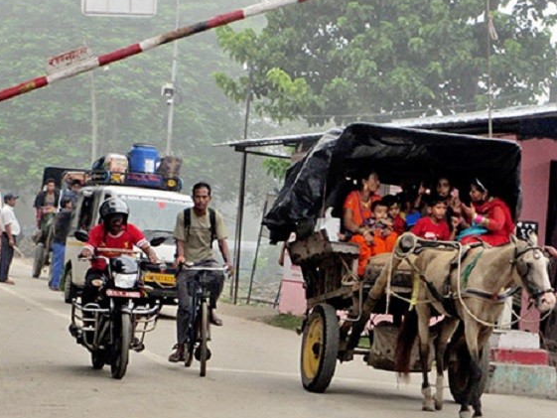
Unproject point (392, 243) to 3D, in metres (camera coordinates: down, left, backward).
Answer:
(0.34, -1.12, -13.89)

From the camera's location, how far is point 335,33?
3725cm

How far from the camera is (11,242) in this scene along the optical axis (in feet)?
93.1

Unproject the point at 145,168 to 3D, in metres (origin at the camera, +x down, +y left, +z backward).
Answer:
(-0.73, 2.37, -25.16)

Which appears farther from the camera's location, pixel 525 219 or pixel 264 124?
pixel 264 124

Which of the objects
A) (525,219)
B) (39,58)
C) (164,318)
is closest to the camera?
(525,219)

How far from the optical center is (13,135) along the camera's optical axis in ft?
200

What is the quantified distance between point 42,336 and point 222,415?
24.9 ft

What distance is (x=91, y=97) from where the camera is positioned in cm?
5606

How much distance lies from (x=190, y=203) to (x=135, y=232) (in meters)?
9.33

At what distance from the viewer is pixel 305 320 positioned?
46.6ft

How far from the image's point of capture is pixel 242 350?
722 inches

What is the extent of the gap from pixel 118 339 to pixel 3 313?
8593mm

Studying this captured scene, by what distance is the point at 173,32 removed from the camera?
1315cm

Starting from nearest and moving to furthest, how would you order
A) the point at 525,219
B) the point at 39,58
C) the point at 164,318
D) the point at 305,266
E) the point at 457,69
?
the point at 305,266
the point at 525,219
the point at 164,318
the point at 457,69
the point at 39,58

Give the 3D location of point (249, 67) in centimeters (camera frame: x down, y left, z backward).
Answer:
(-368, 75, -3667)

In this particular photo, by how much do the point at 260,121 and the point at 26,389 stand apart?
190 ft

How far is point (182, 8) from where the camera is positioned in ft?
214

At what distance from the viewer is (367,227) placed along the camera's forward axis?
13.9 m

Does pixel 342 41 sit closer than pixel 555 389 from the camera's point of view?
No

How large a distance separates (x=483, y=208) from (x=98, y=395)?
14.1 feet

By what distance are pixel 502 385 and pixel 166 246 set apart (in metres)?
8.61

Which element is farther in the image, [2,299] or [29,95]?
[29,95]
